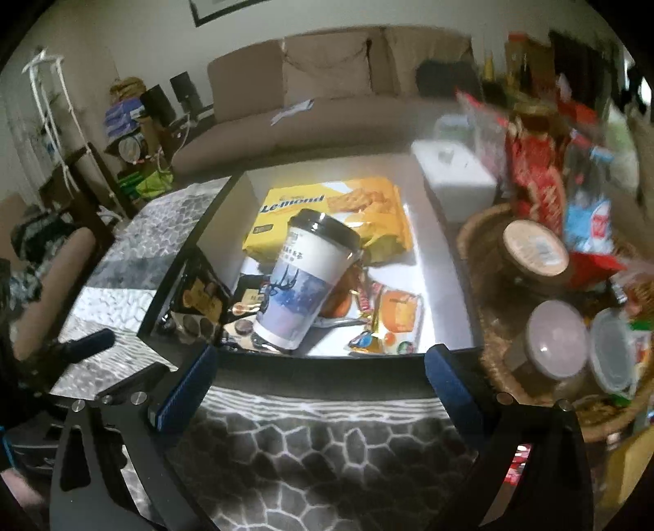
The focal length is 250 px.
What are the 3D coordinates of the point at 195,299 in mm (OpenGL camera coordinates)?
(-144, -30, -258)

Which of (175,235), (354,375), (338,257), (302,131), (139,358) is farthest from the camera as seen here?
(302,131)

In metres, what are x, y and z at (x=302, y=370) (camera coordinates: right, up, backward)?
(-0.015, -0.074, -0.181)

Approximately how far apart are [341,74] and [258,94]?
57.7cm

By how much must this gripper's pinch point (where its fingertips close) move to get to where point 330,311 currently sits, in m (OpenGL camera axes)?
(0.008, -0.008, -0.162)

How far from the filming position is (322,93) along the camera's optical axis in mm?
1236

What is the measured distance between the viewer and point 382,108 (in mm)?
997

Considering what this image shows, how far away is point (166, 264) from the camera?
18.25 inches

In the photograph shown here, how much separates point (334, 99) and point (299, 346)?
1.47m

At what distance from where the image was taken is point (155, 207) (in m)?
0.69

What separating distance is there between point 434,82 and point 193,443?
5.543ft

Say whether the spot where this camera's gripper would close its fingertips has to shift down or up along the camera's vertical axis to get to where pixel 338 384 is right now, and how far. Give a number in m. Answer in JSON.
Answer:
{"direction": "down", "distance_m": 0.058}

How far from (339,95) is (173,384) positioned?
158.7 centimetres

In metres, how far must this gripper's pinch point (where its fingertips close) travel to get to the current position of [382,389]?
0.11

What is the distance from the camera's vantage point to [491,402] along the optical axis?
0.210ft

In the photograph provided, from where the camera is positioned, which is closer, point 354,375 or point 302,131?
point 354,375

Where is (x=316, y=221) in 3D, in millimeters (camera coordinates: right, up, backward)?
(-6, 50, -241)

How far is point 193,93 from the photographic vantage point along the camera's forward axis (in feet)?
4.51

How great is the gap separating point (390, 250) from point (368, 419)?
0.20 m

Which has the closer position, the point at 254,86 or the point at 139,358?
the point at 139,358

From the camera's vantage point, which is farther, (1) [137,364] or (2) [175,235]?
(2) [175,235]

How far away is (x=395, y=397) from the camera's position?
0.22 m

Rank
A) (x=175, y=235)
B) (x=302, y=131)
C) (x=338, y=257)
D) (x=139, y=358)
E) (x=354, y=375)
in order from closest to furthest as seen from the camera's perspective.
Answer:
(x=354, y=375) → (x=338, y=257) → (x=139, y=358) → (x=175, y=235) → (x=302, y=131)

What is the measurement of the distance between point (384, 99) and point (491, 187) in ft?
3.92

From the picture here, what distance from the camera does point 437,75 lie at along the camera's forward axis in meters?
0.97

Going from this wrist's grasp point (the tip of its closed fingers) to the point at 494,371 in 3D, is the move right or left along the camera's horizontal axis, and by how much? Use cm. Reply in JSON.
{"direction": "right", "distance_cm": 13.4}

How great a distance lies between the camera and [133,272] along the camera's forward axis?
1.561ft
